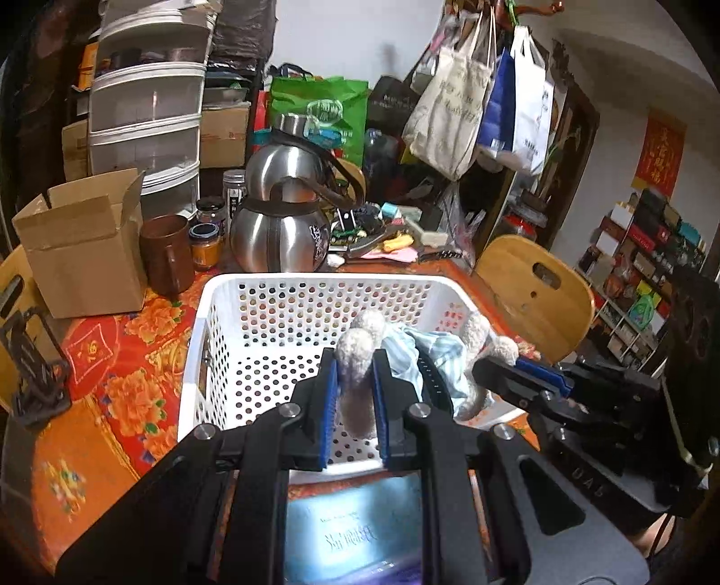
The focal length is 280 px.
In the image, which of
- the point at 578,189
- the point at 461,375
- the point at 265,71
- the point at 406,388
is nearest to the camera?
the point at 406,388

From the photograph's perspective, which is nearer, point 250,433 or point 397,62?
point 250,433

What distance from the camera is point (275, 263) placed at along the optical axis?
0.386 meters

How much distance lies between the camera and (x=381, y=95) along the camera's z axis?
1.088m

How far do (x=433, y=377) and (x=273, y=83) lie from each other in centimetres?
108.9

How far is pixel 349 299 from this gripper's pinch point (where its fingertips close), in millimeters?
213

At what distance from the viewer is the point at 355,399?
11.7cm

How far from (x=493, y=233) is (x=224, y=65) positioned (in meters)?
2.202

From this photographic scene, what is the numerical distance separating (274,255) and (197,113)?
0.332 meters

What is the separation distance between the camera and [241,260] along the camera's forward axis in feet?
1.311

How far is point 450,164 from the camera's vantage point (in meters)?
0.743

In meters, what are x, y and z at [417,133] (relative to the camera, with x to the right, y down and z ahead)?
(0.194, -0.451, 0.722)

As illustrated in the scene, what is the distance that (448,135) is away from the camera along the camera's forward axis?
0.694 m

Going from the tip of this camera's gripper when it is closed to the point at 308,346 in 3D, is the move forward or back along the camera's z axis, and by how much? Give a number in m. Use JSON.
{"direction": "forward", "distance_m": 0.231}

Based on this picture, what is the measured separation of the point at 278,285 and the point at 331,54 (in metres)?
1.246

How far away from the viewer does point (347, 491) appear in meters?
0.206

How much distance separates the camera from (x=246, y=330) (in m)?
0.322

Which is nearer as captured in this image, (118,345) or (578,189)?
(118,345)

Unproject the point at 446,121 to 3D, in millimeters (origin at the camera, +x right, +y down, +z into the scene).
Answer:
(273, -476, 675)

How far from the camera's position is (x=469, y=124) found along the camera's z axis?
64.8 cm

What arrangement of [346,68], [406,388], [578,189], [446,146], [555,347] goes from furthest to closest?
[578,189]
[346,68]
[446,146]
[555,347]
[406,388]

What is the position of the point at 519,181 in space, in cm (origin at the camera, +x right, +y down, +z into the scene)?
(134.5, -83.9, 183.5)

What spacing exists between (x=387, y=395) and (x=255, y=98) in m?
0.978

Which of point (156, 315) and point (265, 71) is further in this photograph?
point (265, 71)

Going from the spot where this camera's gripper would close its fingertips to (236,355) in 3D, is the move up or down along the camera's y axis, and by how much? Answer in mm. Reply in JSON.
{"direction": "down", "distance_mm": 55}

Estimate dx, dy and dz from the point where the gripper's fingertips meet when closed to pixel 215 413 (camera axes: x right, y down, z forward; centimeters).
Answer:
(-12.4, 8.2, 8.0)
